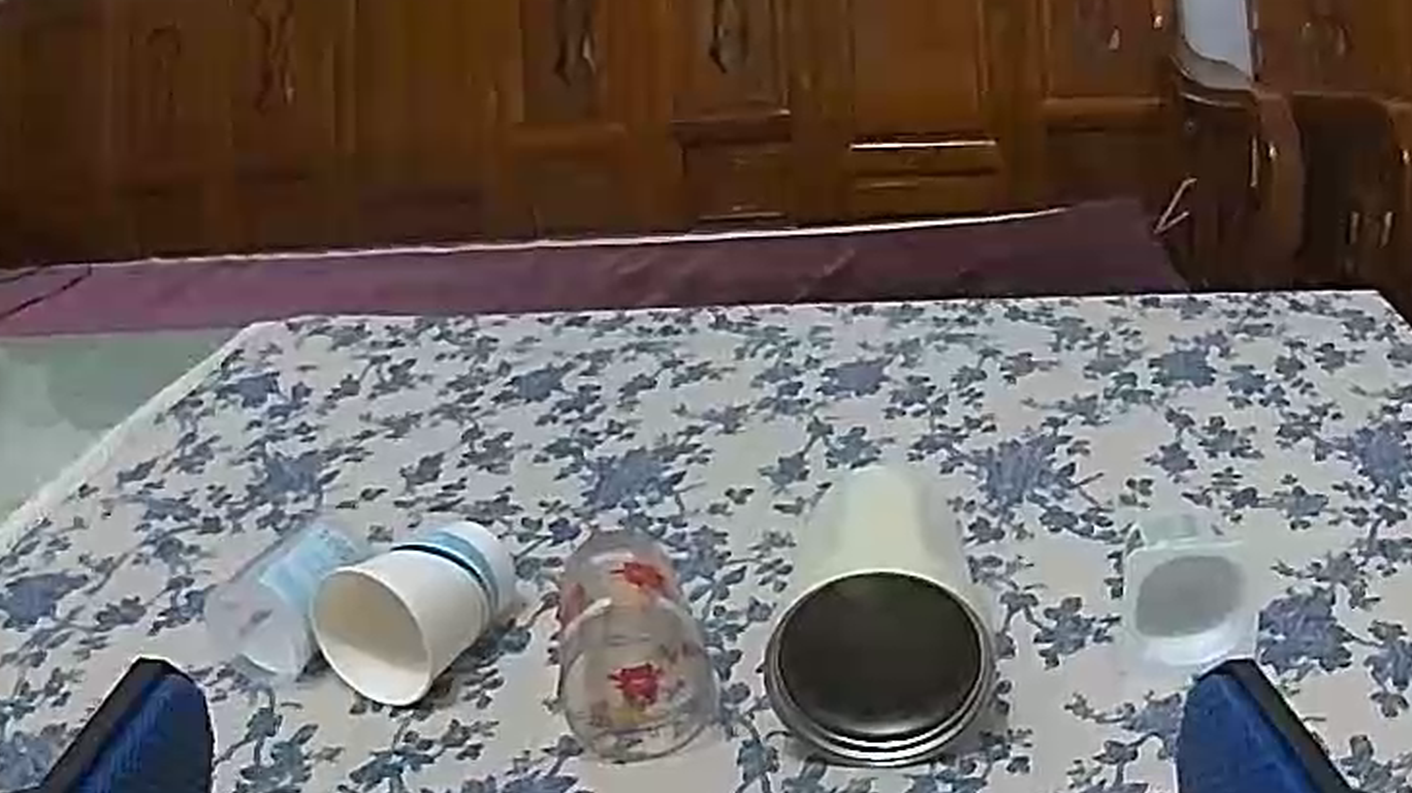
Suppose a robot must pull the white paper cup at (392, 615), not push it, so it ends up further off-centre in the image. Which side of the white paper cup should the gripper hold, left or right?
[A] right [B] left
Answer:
[B]
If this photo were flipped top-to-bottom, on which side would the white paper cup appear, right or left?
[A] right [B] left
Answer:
[B]
